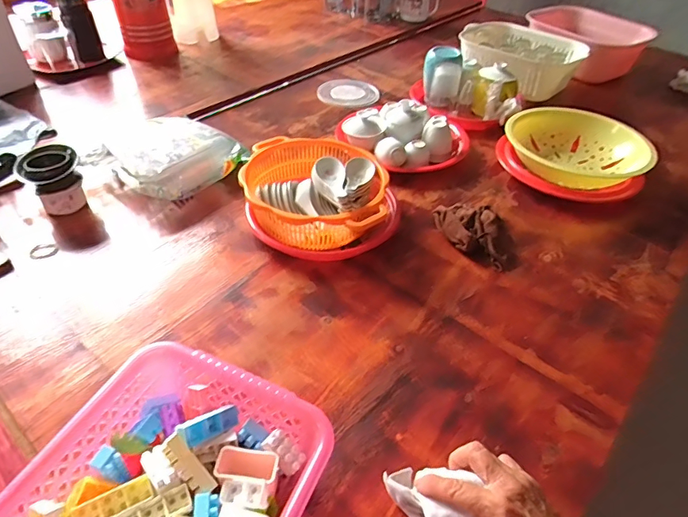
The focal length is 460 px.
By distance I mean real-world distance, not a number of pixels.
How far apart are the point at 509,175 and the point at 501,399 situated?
45.5cm

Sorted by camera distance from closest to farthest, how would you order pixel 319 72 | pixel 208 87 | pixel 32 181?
pixel 32 181 < pixel 208 87 < pixel 319 72

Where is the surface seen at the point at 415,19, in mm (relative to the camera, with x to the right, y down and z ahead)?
(225, -749, 1428)

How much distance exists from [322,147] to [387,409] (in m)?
0.47

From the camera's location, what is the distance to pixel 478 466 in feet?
1.37

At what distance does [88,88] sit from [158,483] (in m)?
1.04

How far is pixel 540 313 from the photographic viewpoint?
0.62m

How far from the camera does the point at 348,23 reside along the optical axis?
141.3 cm

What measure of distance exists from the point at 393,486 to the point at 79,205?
0.63 meters

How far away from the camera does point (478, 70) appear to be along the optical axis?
1.00 meters

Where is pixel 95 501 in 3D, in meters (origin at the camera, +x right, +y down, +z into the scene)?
(-0.206, 0.201, 0.377)

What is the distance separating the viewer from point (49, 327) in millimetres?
564

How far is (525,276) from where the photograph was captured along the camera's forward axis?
0.66 m

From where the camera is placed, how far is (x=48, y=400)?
1.615ft

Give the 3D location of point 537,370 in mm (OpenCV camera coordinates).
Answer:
(232, 135, 548)

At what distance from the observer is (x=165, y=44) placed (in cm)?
115.5

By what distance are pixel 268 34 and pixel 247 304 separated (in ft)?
3.35

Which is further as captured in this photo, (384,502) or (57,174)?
(57,174)

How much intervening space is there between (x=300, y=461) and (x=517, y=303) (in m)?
0.37

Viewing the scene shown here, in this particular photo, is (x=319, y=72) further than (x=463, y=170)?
Yes

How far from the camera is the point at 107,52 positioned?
1.14 m

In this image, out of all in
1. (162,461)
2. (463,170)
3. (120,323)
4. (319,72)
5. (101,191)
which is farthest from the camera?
(319,72)

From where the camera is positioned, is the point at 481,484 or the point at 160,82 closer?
the point at 481,484
